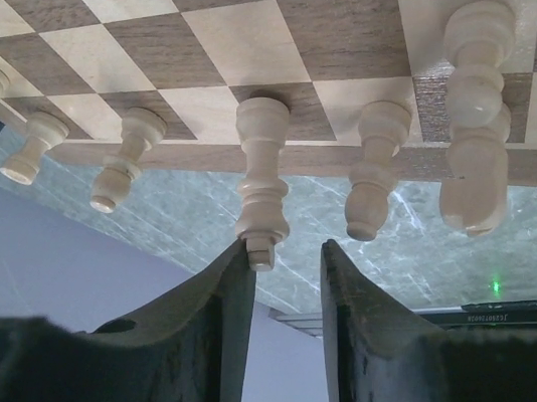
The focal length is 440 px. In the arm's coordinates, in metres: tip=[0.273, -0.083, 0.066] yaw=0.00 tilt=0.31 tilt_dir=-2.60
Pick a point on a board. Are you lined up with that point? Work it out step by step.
Board: pixel (325, 29)
Spot straight below the gripper: (317, 153)
Error right in the image ≈ 0.001 m
Error up in the image ≈ 0.060 m
Image right, in the arm's axes = (cos(yaw), sin(yaw)) = (cos(0.00), sin(0.00)) = (1.000, 0.000)
Image up, in the arm's axes = (-sin(yaw), cos(yaw)) = (0.000, 1.000)
Move = error right × image right + error up × image up = 0.001 × (1.000, 0.000) + 0.060 × (0.000, 1.000) = (0.001, 0.060) m
Target = tip + move = (0.273, -0.083) + (0.001, 0.060) = (0.274, -0.023) m
Length of the move = √(0.001² + 0.060²) = 0.060 m
Lined up (within 0.02 m)? 0.060 ≥ 0.02, so no
